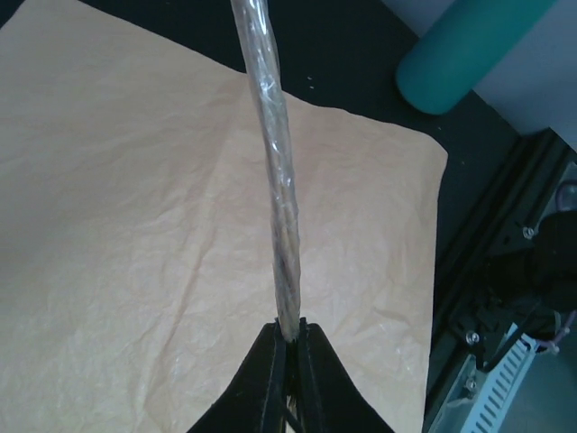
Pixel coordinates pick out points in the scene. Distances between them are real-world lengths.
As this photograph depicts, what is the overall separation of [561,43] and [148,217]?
0.596m

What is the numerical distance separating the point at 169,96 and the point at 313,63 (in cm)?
19.6

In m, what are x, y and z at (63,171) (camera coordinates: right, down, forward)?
(-0.213, -0.044, 0.328)

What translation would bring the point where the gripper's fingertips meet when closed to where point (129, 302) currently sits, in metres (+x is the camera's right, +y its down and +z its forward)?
(-0.143, 0.041, 0.215)

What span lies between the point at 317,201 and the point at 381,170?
0.091 m

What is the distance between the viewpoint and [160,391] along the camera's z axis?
0.298 metres

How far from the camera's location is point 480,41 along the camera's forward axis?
0.387 m

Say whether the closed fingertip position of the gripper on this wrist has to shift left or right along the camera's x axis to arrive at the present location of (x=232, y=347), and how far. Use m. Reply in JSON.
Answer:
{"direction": "left", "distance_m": 0.054}

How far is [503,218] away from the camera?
0.477 meters

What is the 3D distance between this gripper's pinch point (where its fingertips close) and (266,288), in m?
0.261

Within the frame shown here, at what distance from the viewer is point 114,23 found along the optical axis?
397 mm

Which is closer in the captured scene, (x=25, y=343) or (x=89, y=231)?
(x=25, y=343)

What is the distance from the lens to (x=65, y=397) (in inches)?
10.85

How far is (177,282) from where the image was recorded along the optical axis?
1.078 feet

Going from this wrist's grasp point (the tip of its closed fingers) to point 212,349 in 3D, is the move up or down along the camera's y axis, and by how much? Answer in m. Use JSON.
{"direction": "down", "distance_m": 0.086}

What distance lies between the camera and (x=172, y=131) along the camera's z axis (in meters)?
0.376

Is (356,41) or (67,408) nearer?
(67,408)

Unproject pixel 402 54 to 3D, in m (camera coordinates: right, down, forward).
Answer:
(0.170, -0.247, 0.528)

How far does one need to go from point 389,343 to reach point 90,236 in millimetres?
312

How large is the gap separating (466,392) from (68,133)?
495 mm

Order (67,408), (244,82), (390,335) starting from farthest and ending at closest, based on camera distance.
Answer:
(244,82)
(390,335)
(67,408)

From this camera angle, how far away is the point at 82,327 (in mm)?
293

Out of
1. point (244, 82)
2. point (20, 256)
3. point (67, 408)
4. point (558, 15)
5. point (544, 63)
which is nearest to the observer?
point (67, 408)

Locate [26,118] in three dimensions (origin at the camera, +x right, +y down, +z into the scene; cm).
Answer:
(-25.2, -9.6, 33.4)

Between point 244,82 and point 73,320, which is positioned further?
point 244,82

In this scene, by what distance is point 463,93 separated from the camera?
18.15 inches

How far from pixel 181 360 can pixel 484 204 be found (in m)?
0.429
